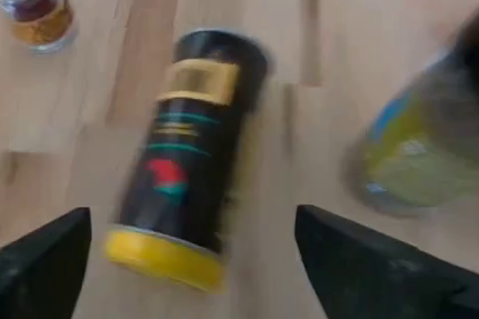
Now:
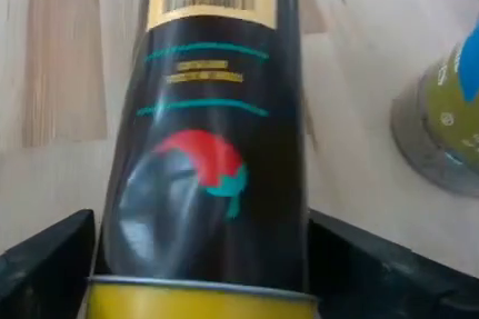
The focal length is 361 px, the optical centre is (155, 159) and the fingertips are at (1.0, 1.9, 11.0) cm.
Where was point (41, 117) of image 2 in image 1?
[120, 106]
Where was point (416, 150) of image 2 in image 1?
[353, 179]
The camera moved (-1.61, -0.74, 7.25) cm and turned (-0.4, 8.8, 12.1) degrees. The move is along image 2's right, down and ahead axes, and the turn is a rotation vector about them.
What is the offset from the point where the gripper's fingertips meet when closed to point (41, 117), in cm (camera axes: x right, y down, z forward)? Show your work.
In image 1: (120, 106)
Lens distortion: small, but there's too little parallax to triangulate reliably
Depth by eye ~ 13.3 cm
Right of the camera = (x - centre x) * depth / focal length = (41 - 155) * 13.3 / 361 = -4.2 cm
Down from the camera = (y - centre y) * depth / focal length = (117 - 159) * 13.3 / 361 = -1.5 cm
From the fingertips = (right, down, depth) - fingertips = (-4.2, -1.5, 13.3) - (1.0, 1.9, 11.0) = (-5.2, -3.4, 2.3) cm
Would closing now pinch that exact spot? no
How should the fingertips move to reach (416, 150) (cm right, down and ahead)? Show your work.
In image 1: (353, 179)
Lens distortion: small
With the camera's turn undone = (353, 179) rotated by (0.4, -8.8, -12.1) degrees = (286, 142)
Disparity in x = 286 - 416 = -130 px
Pixels from centre = 286 - 155 = 131 px
Depth = (focal length * move right - pixels from centre * move ahead) / disparity = (361 * (-1.61) - 131 * 7.25) / (-130) = (-581.21 - 949.75) / (-130) = -1530.96 / (-130) = 11.8 cm
Right of the camera = (x - centre x) * depth / focal length = (416 - 155) * 11.8 / 361 = 8.5 cm
Down from the camera = (y - centre y) * depth / focal length = (150 - 159) * 11.8 / 361 = -0.3 cm
From the fingertips = (right, down, depth) - fingertips = (8.5, -0.3, 11.8) - (1.0, 1.9, 11.0) = (7.5, -2.2, 0.8) cm
Would closing now pinch that exact spot? no
